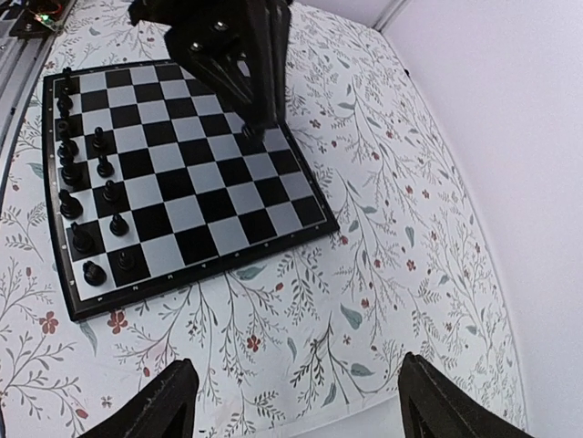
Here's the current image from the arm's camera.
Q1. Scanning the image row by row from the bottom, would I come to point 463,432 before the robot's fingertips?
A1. yes

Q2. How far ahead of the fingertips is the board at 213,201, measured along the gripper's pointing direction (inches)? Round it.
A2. 8 inches

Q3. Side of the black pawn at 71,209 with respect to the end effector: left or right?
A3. left

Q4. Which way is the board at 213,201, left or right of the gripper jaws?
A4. left

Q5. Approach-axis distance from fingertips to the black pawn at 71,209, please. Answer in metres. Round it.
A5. 0.14 metres

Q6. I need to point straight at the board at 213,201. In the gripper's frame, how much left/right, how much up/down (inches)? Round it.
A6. left 3 inches, down 1 inch

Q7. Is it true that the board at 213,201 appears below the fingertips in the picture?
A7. no

